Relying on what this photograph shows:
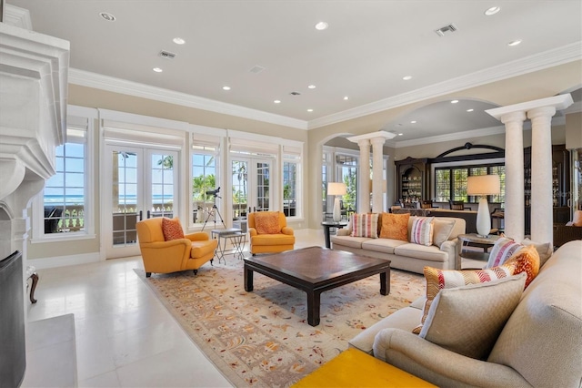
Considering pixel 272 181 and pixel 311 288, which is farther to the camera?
pixel 272 181

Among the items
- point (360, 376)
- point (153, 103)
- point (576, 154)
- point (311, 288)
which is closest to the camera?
point (360, 376)

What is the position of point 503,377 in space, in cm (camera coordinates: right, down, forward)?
(74, 64, 101)

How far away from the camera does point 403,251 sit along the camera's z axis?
428cm

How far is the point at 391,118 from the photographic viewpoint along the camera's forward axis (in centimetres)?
618

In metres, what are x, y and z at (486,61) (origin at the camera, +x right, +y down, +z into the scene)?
(3.00, -2.03, 4.44)

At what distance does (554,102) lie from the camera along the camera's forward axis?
13.6 ft

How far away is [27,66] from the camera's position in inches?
40.8

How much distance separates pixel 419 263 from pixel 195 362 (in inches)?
128

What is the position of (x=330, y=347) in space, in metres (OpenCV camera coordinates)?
(0.31, 1.21, 2.29)

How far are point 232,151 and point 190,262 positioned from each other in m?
3.17

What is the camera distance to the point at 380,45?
3.90 meters

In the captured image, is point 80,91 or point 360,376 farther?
point 80,91

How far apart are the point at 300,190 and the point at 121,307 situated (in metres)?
5.48

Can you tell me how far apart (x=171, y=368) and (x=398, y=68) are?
4.87m

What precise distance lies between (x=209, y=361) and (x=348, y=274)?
4.98 feet

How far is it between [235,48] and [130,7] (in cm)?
131

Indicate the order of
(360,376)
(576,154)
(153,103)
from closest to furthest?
(360,376)
(153,103)
(576,154)

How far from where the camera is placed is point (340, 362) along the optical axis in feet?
3.76

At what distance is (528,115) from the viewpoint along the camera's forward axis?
445 cm

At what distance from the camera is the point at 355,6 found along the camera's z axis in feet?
10.2

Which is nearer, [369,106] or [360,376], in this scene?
[360,376]

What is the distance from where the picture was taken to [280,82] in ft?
17.1
